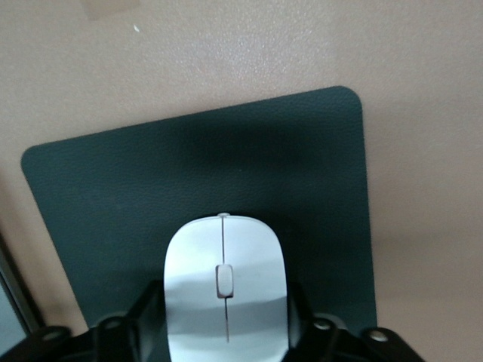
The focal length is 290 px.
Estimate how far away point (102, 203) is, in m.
0.145
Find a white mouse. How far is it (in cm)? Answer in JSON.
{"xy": [225, 283], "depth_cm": 14.0}
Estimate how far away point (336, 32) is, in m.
0.122
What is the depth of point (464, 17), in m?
0.119
